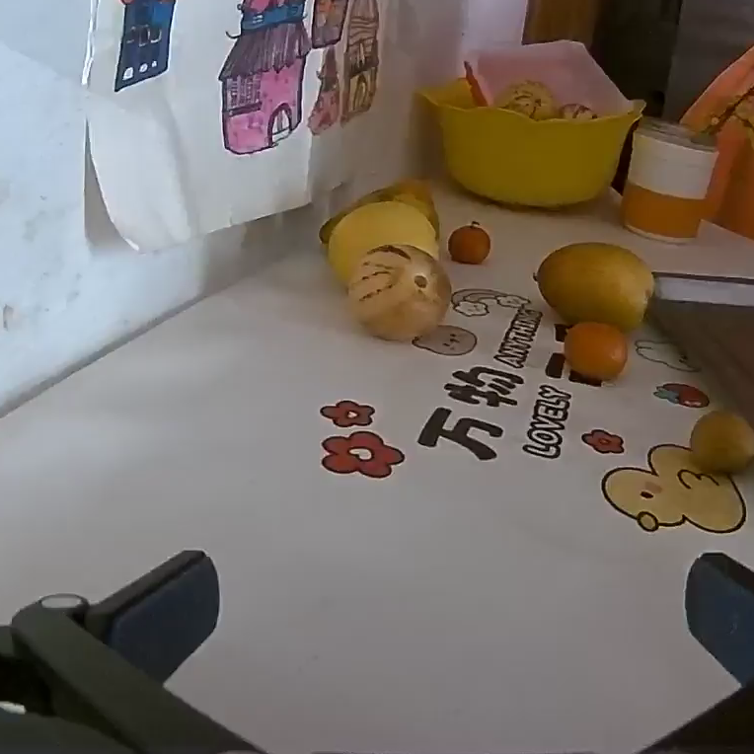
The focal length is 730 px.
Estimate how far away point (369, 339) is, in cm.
36.9
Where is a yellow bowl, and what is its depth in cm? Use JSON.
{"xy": [530, 154], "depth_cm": 61.4}
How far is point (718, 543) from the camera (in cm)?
25.4
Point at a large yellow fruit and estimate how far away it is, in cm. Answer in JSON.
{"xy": [594, 285], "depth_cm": 39.4}
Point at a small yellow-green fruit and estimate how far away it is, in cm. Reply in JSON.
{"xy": [722, 441], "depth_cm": 29.1}
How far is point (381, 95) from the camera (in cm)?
56.7
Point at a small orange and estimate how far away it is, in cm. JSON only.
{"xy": [596, 349], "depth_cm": 35.8}
